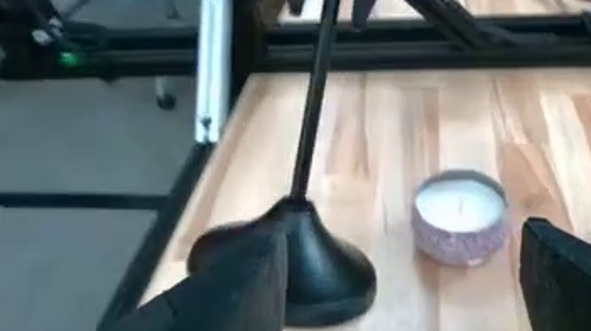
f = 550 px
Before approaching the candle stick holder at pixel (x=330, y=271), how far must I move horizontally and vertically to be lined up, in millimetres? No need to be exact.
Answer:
Needs 22 mm left and 43 mm down to point at the candle stick holder at pixel (x=330, y=271).
